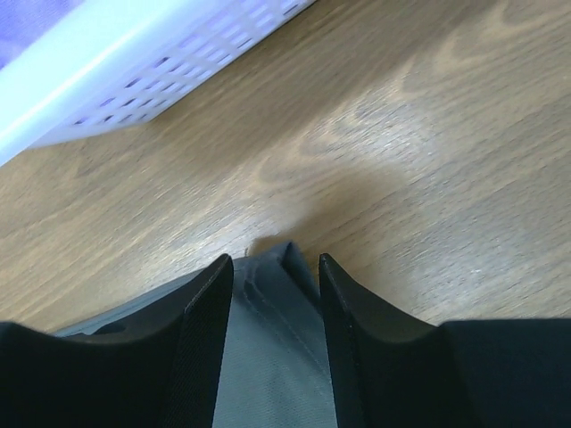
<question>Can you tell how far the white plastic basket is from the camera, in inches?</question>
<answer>2.3 inches</answer>
